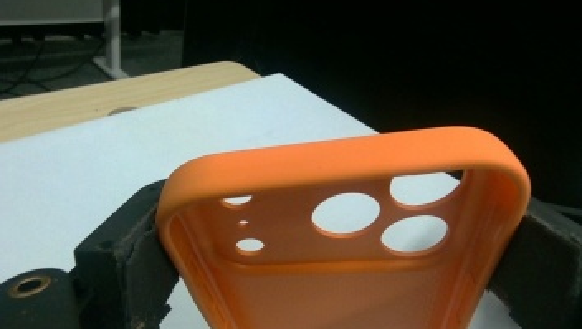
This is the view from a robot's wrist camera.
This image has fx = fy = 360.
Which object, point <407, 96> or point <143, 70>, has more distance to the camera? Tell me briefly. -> Point <143, 70> is the farther one.
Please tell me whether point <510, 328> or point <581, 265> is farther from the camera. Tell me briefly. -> That's point <510, 328>.
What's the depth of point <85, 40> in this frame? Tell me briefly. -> The camera is 186.5 centimeters from point <85, 40>.
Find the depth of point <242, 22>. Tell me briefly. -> That's 152.0 centimeters.
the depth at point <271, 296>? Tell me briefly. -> About 9.6 centimeters.
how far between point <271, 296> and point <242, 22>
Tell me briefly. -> Straight line: 156.9 centimeters.
